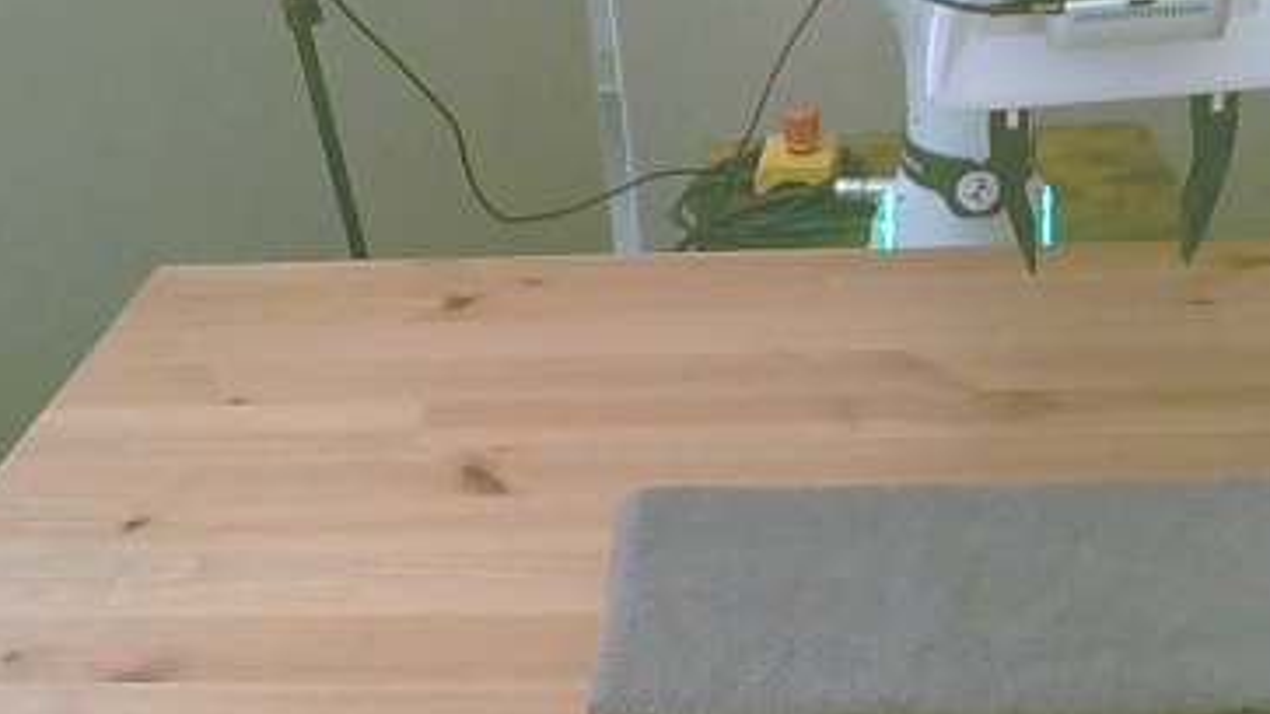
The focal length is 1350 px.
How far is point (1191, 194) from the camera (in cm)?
74.2
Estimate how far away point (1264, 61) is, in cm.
70.1
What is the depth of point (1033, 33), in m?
0.700
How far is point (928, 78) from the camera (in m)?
0.711
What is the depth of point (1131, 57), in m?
0.703
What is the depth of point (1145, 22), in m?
0.697
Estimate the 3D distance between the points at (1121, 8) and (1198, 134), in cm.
8.4
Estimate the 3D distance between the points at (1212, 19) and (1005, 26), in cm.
10.5
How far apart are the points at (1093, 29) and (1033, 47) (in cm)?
3.1
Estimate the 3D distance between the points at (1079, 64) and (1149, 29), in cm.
3.9
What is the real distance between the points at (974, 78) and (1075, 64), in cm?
5.3
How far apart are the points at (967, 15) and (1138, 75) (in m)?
0.096
